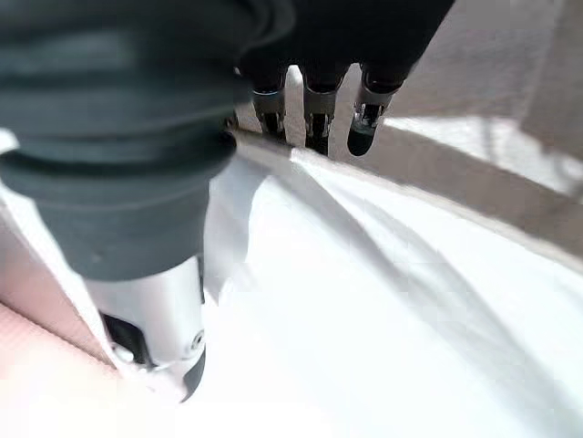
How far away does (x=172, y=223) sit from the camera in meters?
0.117

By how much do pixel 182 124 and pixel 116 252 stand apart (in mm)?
70

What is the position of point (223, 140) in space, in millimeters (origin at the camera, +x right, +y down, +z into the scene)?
(-16, -26, 83)

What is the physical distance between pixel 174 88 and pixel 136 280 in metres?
0.091

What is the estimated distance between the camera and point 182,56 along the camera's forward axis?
0.060 metres

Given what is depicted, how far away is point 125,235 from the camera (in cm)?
11.0

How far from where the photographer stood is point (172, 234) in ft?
0.392

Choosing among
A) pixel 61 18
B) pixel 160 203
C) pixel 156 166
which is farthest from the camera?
pixel 160 203

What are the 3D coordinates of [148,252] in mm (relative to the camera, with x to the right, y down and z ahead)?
(-54, 8, 119)

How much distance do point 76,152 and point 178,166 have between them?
22 millimetres

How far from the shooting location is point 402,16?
9.1 centimetres

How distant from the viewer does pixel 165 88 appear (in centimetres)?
6.0

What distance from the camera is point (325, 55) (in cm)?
10.7

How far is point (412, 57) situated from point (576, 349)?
0.141 m

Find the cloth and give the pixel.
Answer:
(383, 302)

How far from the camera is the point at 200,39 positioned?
0.061 metres

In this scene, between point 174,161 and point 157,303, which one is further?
point 157,303

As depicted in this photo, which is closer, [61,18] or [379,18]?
[61,18]
